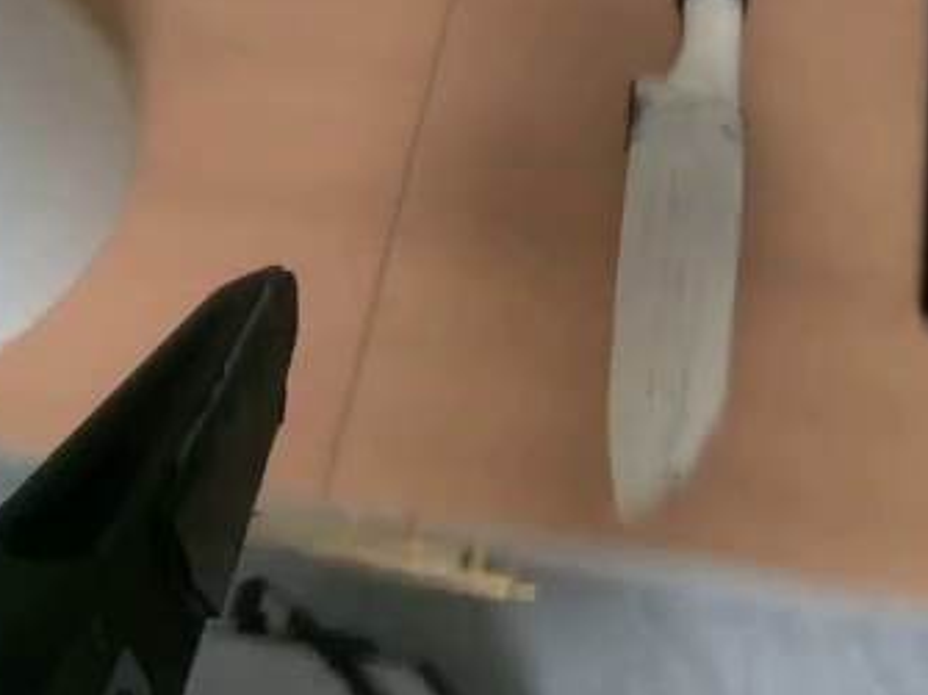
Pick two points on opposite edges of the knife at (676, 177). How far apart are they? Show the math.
True size ~ 4.1 cm
Edges: (629, 174), (740, 182)
Apparent size = sqrt((740 - 629)**2 + (182 - 174)**2) = 111 px
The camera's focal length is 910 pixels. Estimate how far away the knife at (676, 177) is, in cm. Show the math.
Distance from the camera = focal length * true size / apparent size = 910 * 4.1 / 111 = 33.6 cm
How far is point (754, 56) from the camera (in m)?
0.36
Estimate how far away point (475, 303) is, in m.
0.32
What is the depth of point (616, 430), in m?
0.30
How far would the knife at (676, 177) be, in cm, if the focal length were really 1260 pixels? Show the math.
Distance from the camera = focal length * true size / apparent size = 1260 * 4.1 / 111 = 46.5 cm
